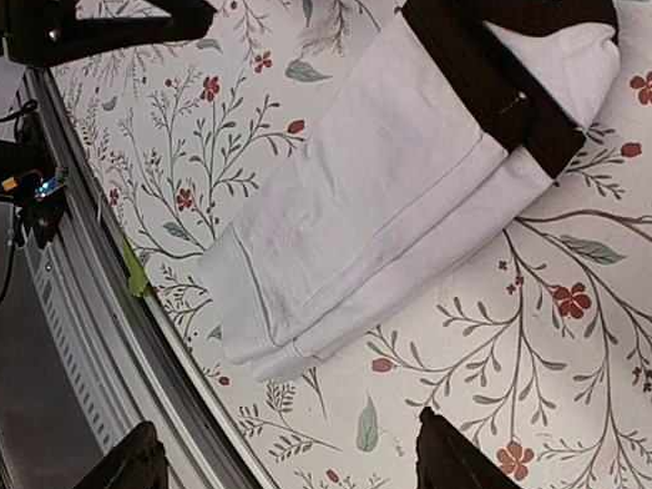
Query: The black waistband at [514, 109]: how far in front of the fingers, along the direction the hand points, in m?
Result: Roughly 0.08 m ahead of the tips.
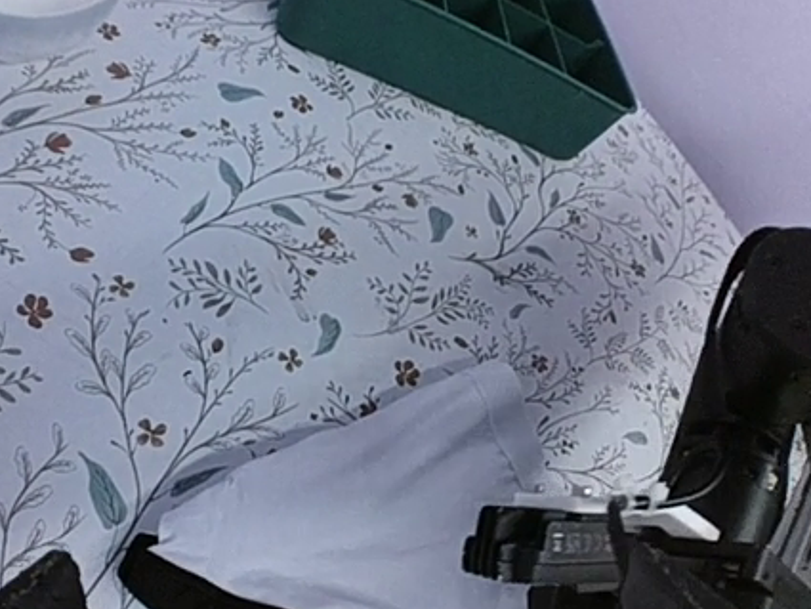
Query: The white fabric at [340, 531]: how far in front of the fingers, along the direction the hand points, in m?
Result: Roughly 0.14 m ahead of the tips.
